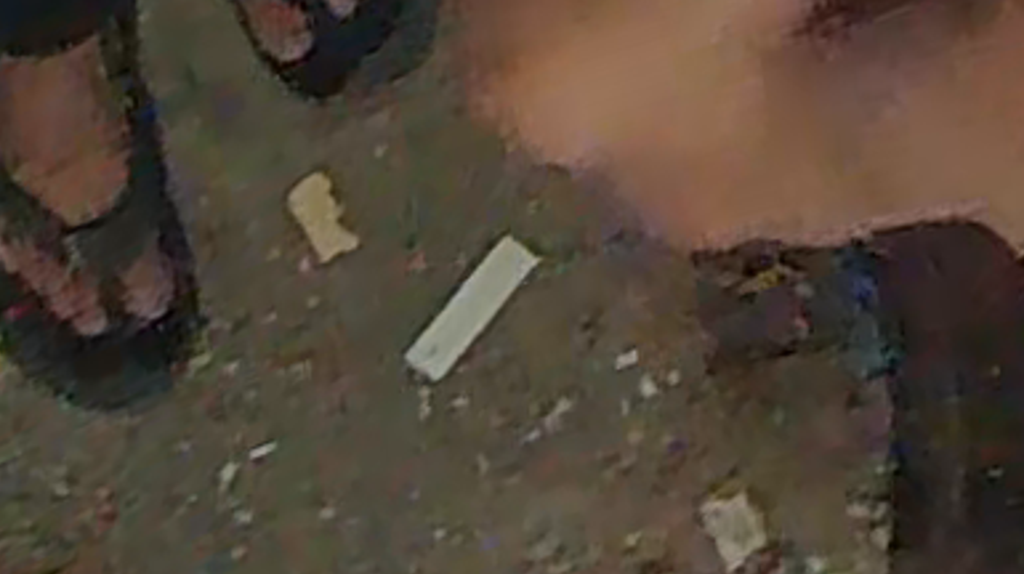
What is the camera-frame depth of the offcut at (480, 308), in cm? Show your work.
Edges: (525, 244), (417, 374)
Actual size across the view ≈ 8.8 cm
Size in pixels = √((525 - 417)² + (374 - 244)²) = 169 px
Focal length ≈ 1760 px
Distance from the camera = focal length × actual size / size in pixels = 1760 × 8.8 / 169 = 91.6 cm
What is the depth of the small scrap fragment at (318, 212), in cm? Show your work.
Edges: (303, 176), (342, 256)
Actual size across the view ≈ 4.7 cm
Size in pixels = √((342 - 303)² + (256 - 176)²) = 89 px
Distance from the camera = focal length × actual size / size in pixels = 1760 × 4.7 / 89 = 92.9 cm
